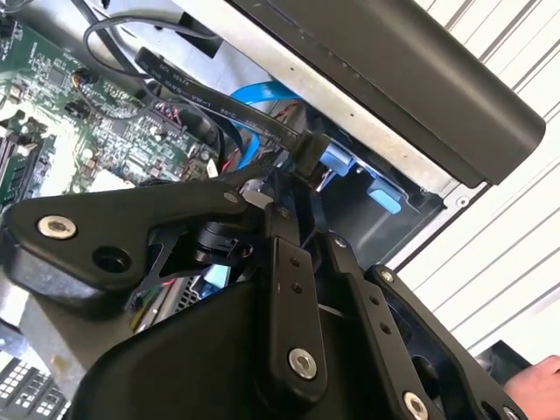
Estimate the camera's range to the spot at (250,227). Measure in cm.
=> about 11.2 cm
Estimate the camera's range to the spot at (497,319). Measure in cm.
=> about 38.8 cm
Estimate the camera's range to the spot at (469,360). Measure in cm.
=> about 9.2 cm
Estimate the camera's range to the spot at (17,290). Measure in cm.
=> about 6.6 cm
